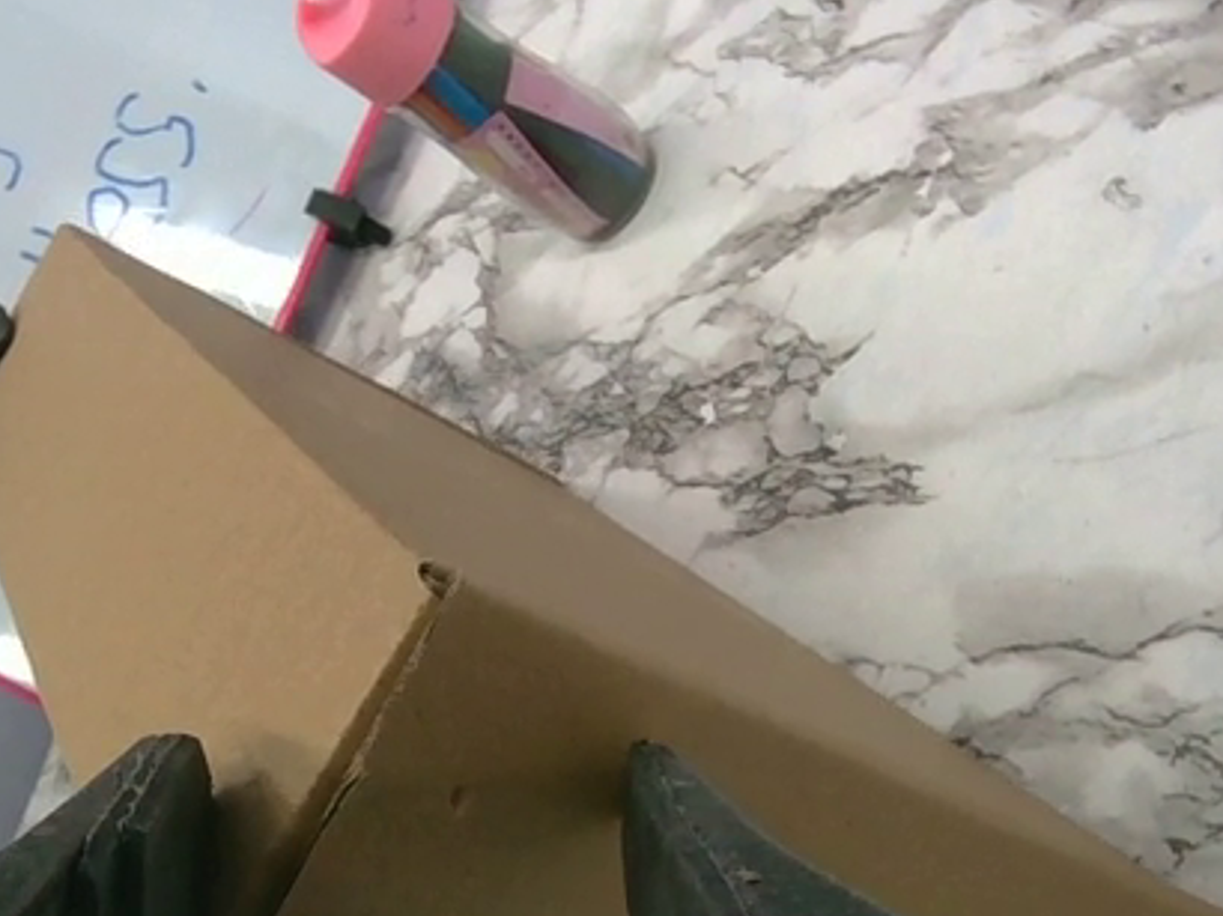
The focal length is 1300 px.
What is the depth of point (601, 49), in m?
0.525
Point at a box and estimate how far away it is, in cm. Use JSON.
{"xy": [323, 589], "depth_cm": 14.5}
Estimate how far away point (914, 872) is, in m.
0.179
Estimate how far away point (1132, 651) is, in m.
0.262
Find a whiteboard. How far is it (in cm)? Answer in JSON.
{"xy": [61, 76], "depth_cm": 64.5}
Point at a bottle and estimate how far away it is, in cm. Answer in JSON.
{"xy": [541, 135], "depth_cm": 43.4}
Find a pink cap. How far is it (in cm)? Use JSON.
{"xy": [377, 13], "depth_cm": 39.6}
